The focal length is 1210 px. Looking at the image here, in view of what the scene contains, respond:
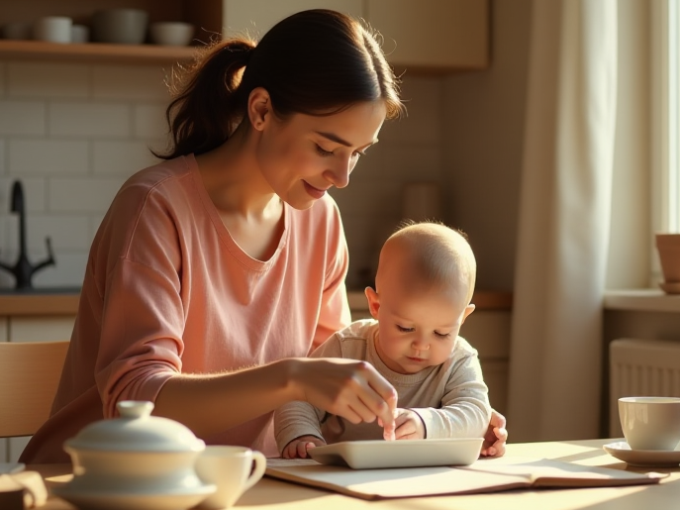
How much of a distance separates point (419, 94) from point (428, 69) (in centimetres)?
25

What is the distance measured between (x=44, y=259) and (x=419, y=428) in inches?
96.5

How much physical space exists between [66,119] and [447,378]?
7.72ft

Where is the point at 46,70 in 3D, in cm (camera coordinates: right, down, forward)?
(-92, -58, 383)

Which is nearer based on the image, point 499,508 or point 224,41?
point 499,508

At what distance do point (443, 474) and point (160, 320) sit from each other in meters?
0.48

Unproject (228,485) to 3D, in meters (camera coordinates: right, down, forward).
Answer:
(-0.12, 0.24, 1.28)

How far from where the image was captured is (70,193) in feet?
12.7

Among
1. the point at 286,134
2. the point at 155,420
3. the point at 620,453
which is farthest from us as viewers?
the point at 286,134

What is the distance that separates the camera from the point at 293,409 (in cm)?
174

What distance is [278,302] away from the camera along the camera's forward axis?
6.72 ft

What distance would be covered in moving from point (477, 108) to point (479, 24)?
286 millimetres

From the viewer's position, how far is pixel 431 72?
4.10m

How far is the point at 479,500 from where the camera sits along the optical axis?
1.32 m

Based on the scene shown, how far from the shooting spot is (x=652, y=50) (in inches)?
134

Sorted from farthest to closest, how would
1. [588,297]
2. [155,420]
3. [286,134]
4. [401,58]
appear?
1. [401,58]
2. [588,297]
3. [286,134]
4. [155,420]

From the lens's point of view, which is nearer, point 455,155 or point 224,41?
point 224,41

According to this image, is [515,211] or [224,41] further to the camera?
[515,211]

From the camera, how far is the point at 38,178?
3843mm

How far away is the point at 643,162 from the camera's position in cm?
343

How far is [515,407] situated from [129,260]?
6.01 ft

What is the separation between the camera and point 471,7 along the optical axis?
12.7ft

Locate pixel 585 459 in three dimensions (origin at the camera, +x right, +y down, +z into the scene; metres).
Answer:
(0.34, 0.29, 1.68)
